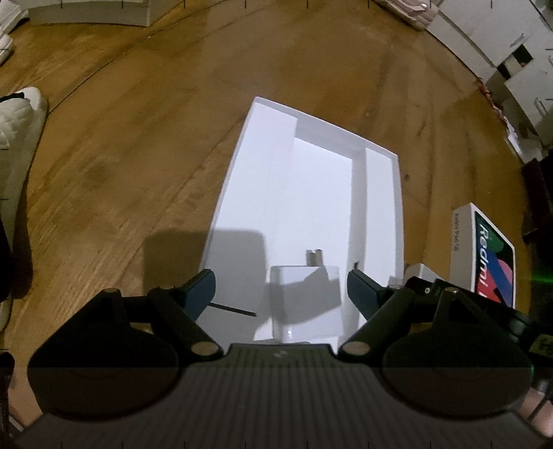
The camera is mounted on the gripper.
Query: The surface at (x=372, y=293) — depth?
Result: The depth is 0.112 metres.
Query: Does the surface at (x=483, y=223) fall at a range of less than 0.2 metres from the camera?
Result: No
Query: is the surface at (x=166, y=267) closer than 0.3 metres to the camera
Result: Yes
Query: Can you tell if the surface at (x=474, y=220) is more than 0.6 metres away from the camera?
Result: No
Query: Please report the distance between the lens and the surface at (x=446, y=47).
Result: That's 0.736 metres.
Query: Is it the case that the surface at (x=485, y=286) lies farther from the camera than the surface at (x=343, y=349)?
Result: Yes
